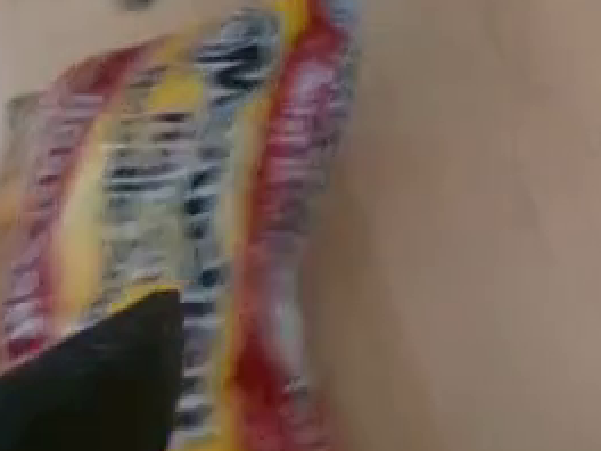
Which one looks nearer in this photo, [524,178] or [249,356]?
[249,356]

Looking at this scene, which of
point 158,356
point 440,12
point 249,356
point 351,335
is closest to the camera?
point 158,356

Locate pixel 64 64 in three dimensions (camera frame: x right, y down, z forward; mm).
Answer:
(-75, -52, 244)

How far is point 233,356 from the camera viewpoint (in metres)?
0.128

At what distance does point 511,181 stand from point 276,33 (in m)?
0.064

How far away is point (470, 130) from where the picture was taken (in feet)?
0.588

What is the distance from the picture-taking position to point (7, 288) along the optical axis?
16.1cm

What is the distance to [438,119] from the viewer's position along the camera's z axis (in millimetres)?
184

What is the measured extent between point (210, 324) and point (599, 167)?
0.310 ft

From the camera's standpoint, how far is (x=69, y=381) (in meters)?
0.078

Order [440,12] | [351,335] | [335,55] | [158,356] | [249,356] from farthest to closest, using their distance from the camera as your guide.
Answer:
[440,12]
[351,335]
[335,55]
[249,356]
[158,356]

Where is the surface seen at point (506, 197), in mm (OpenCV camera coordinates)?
(48, -7, 170)

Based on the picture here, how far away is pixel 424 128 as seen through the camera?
0.184 m

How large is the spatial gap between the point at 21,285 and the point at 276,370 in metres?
0.062

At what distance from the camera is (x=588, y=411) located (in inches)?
5.79

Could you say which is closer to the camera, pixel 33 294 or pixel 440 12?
pixel 33 294

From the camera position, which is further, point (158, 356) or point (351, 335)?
point (351, 335)

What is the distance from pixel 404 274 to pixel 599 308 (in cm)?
4.4

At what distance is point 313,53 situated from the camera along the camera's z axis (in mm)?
152

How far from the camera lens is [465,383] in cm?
15.9

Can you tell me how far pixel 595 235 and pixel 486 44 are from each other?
0.193 feet

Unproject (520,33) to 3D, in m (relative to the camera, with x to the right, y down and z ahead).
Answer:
(0.056, -0.049, 0.183)
